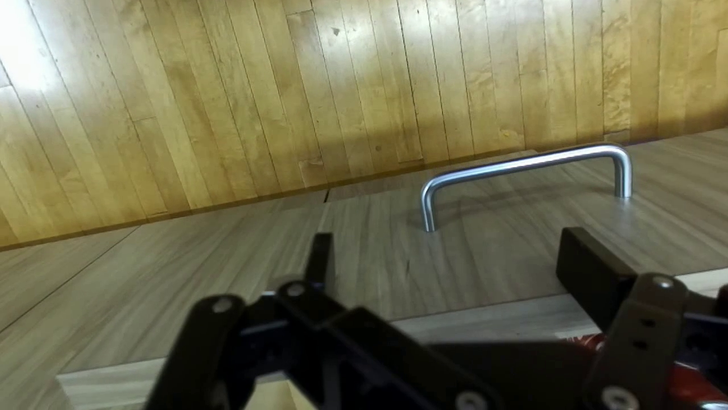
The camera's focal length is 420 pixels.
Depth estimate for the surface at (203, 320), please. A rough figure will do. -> about 10 cm
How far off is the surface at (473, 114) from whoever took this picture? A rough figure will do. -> about 91 cm
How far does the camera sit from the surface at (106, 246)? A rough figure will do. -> about 81 cm
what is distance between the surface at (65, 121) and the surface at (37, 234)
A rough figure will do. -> about 30 cm
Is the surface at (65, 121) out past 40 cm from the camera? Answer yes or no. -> yes
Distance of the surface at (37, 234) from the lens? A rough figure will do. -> about 101 cm
